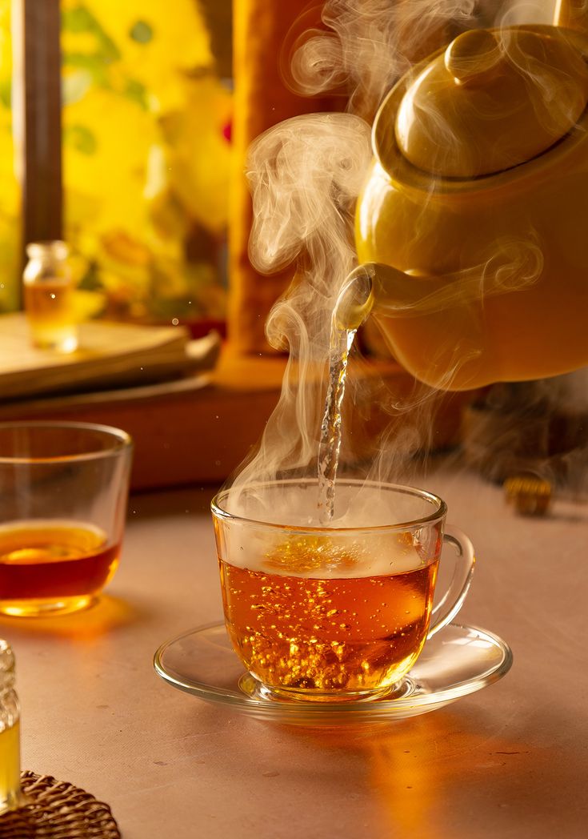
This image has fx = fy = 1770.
> Is the teapot spout at (x=386, y=295) at a shallower depth than the small glass bottle at (x=50, y=296)?
Yes.
> How far is the teapot spout at (x=386, y=295) located from the small glass bottle at (x=50, y=296)?
Around 0.605 m.
> Find the distance between the glass saucer at (x=415, y=694) and the camera.
Around 0.681 m.
> What depth would a depth sensor at the camera report for the glass rim of cup at (x=330, y=527)?
Around 0.683 m.
> Tell me the distance from the viewpoint to the stream of pouring tea at (x=333, y=420).
Around 0.704 m.
> Depth to the glass teacup at (x=335, y=584), please.
Around 0.661 m.
> Using depth, how far is the glass saucer at (x=415, y=694) from the glass rim of cup at (x=330, y=527)?
Around 0.072 m.
> Compare the depth of pixel (x=305, y=194) and pixel (x=144, y=134). Which is farther?
Pixel (x=144, y=134).
